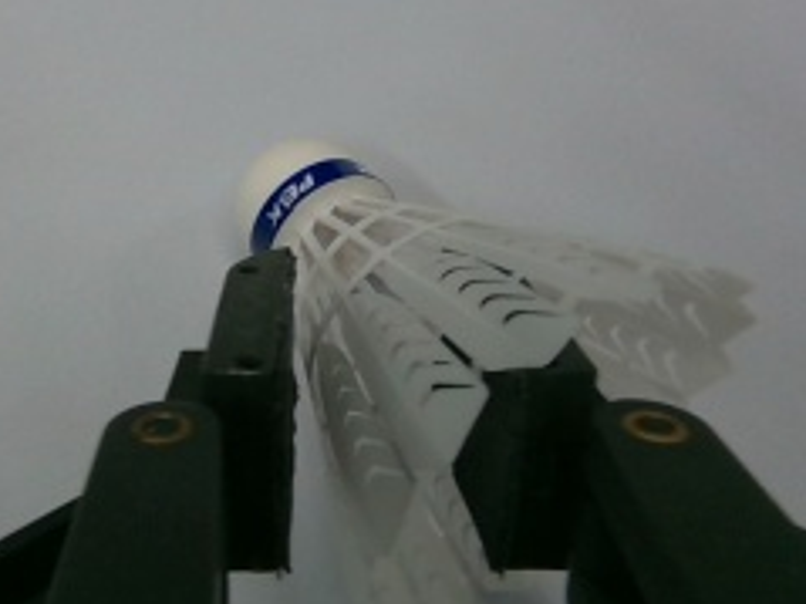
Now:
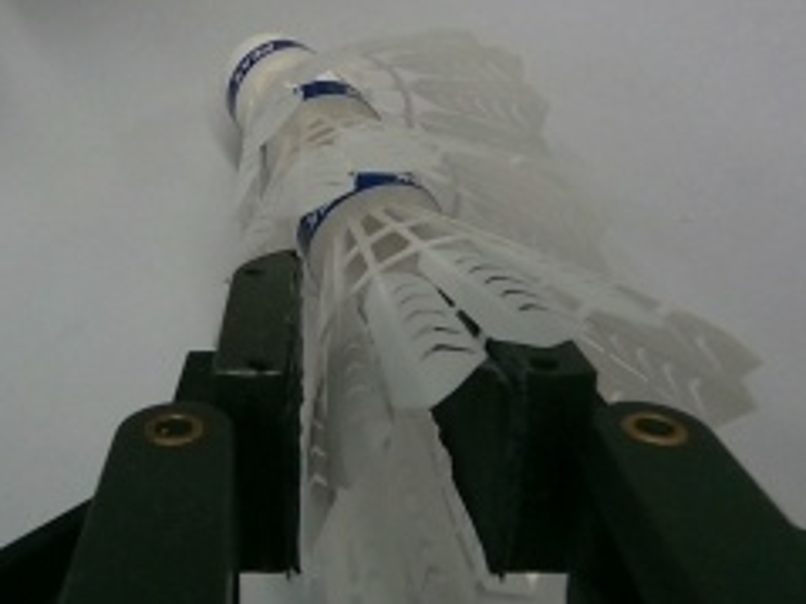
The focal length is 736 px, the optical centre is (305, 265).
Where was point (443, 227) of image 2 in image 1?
moved
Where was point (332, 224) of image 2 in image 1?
moved
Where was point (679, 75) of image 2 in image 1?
[0, 39]
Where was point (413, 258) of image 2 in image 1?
moved
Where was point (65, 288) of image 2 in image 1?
out of view
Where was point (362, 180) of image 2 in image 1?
moved
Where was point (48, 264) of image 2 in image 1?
out of view
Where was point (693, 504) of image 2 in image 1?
on the gripper
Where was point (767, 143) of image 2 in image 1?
[44, 114]
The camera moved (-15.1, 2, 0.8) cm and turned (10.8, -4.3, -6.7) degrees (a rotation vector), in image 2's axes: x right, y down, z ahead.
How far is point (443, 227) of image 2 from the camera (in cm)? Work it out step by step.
Match in image 1: it moved, so can't triangulate
Depth ≈ 9.8 cm
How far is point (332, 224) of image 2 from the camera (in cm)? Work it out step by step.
Match in image 1: it moved, so can't triangulate
Depth ≈ 10.1 cm
